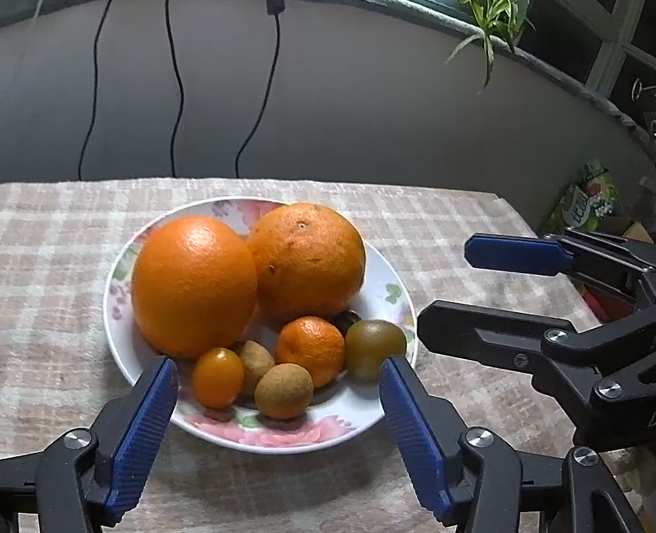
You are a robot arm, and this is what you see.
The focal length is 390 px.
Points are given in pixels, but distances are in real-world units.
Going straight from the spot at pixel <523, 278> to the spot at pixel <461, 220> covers 3.7 in.
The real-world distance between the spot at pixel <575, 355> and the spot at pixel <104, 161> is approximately 19.1 in.
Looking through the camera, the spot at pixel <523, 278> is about 14.3 in away.
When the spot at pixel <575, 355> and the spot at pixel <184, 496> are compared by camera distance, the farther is the spot at pixel <184, 496>.
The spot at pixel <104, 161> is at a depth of 15.8 in.
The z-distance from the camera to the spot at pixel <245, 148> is 18.1 in.
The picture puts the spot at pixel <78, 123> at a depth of 14.1 in.
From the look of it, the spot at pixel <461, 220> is 16.0 in from the camera.
